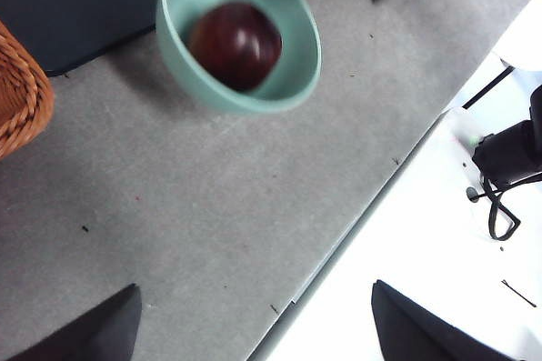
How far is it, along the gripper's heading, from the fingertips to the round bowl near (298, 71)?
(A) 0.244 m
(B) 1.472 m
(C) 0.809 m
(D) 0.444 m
A

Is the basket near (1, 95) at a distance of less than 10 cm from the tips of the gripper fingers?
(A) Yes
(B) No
B

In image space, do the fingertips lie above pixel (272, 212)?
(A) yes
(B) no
B

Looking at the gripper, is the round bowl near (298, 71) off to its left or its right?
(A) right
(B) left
A

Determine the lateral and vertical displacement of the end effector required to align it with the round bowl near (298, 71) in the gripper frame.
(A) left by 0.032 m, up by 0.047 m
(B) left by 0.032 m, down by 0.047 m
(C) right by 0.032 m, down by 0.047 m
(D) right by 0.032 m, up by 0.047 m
D

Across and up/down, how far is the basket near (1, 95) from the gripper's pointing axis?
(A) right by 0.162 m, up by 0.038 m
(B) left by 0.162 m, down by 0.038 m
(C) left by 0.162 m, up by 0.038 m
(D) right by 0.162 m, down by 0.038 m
C

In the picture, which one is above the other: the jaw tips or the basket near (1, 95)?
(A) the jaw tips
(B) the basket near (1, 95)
B

